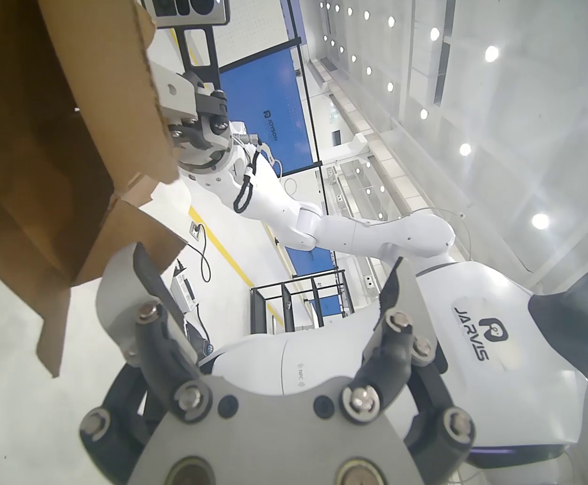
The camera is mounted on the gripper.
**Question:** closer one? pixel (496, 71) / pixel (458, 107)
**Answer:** Pixel (496, 71)

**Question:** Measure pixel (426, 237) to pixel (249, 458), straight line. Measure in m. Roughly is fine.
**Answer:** Approximately 0.5 m

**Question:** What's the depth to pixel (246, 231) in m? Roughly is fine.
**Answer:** Approximately 2.9 m

